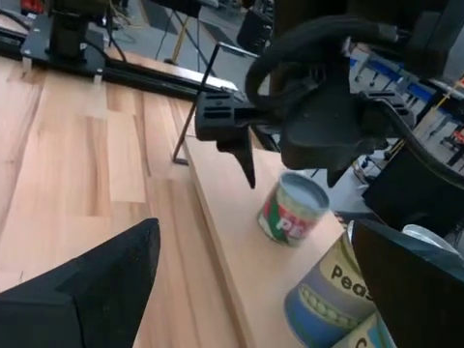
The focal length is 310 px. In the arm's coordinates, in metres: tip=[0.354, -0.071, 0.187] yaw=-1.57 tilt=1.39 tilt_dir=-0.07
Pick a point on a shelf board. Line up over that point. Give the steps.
Shelf board: pixel (234, 261)
Spot straight below the gripper: below the image
Gap right in the image ≈ 0.053 m
Gap up in the image ≈ 0.131 m
Image right, in the arm's axes = (cos(yaw), sin(yaw)) = (cos(-1.57), sin(-1.57)) = (0.001, -1.000)
Image up, in the arm's axes = (-sin(yaw), cos(yaw)) = (1.000, 0.001)
Move = gap right × image right + gap up × image up = 0.053 × (0.001, -1.000) + 0.131 × (1.000, 0.001) = (0.131, -0.053) m
Goal = tip + move = (0.354, -0.071) + (0.131, -0.053) = (0.485, -0.124) m
Distance to move = √(0.131² + (-0.053)²) = 0.141 m
Lined up to begin with (within 0.02 m)? 0.141 ≥ 0.02, so no
